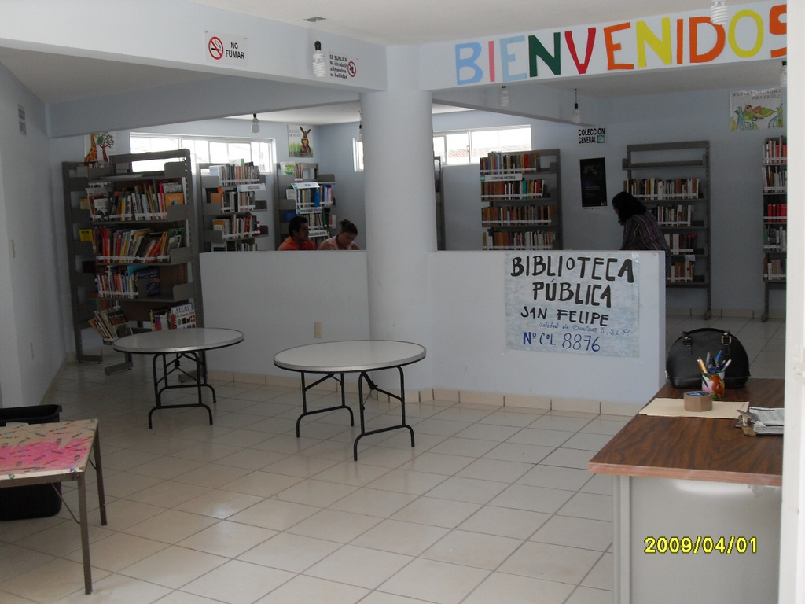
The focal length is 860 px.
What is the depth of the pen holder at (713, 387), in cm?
297.0
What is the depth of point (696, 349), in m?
3.07
